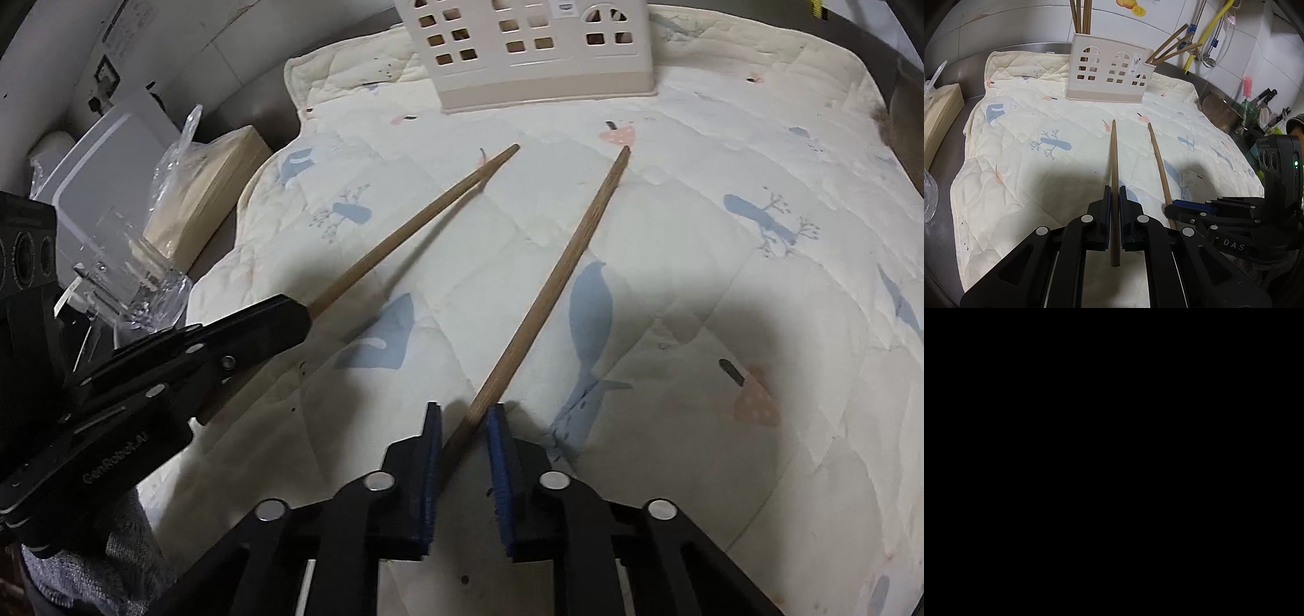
### Is the spot at 1011,132 more distant from the camera than 78 millimeters? Write 1 for yes and 0 for no.
1

### Is the spot at 1223,68 more distant from the camera than 200 millimeters? Write 1 for yes and 0 for no.
1

### Is the holder located at 1109,73 more distant from the camera than 200 millimeters? Write 1 for yes and 0 for no.
1

### Is the cream quilted mat located at 1019,132 more distant from the camera than 400 millimeters? Write 1 for yes and 0 for no.
0

